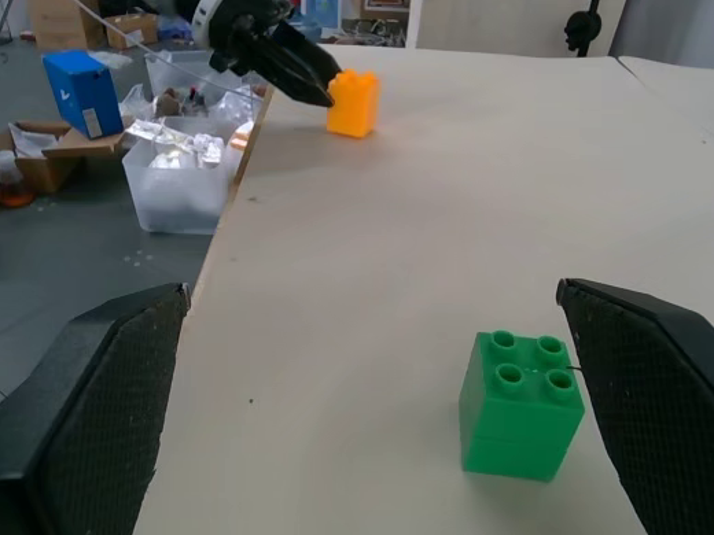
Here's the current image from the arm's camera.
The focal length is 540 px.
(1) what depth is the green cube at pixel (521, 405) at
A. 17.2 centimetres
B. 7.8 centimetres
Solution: A. 17.2 centimetres
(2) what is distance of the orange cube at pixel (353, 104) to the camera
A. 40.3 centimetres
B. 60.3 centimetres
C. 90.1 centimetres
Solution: A. 40.3 centimetres
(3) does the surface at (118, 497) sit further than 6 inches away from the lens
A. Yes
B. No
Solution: B. No
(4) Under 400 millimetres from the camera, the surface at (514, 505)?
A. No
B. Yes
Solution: B. Yes
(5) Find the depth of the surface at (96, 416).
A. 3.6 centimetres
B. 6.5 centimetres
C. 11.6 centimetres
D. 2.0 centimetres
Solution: B. 6.5 centimetres
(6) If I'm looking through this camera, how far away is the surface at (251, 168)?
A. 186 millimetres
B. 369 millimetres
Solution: B. 369 millimetres
